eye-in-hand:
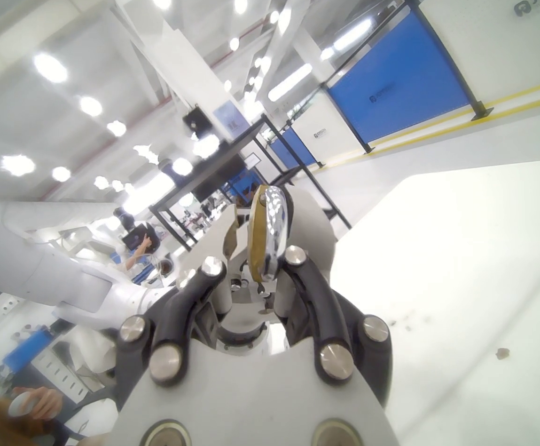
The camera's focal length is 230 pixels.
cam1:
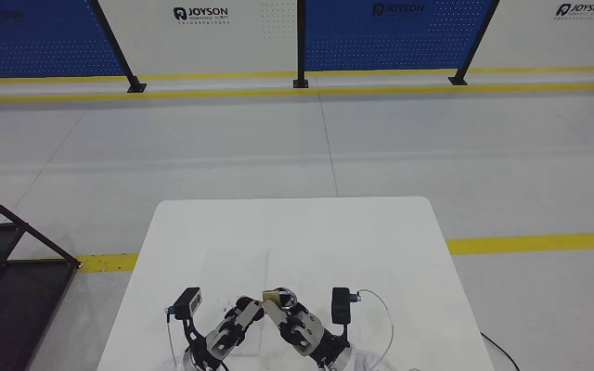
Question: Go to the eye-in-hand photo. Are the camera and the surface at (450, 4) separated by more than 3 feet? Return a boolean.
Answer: True

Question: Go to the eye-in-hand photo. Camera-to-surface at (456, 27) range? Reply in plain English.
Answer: The depth is 4.9 feet.

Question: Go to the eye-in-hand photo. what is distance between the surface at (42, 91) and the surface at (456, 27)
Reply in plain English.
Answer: About 16.8 feet.

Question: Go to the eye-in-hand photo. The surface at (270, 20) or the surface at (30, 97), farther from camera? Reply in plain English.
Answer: The surface at (270, 20) is deeper.

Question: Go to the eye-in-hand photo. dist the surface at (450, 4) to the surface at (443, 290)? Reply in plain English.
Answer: Approximately 7.3 feet.

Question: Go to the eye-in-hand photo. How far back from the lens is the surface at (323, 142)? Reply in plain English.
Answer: Roughly 13.1 feet from the viewpoint.

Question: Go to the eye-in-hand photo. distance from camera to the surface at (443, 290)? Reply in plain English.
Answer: Approximately 1.1 feet.

